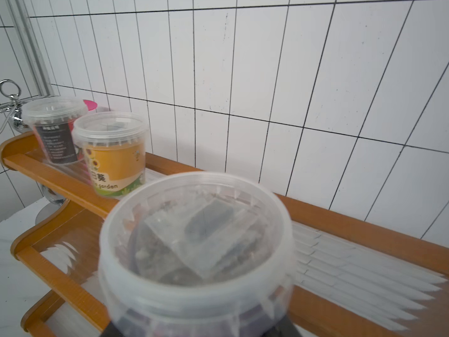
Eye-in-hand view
What is the longest measurement of the cartoon-lidded jar at column 109, row 134?
Answer: 3.2 in.
distance from camera to the cartoon-lidded jar at column 109, row 134?
Answer: 7.2 in.
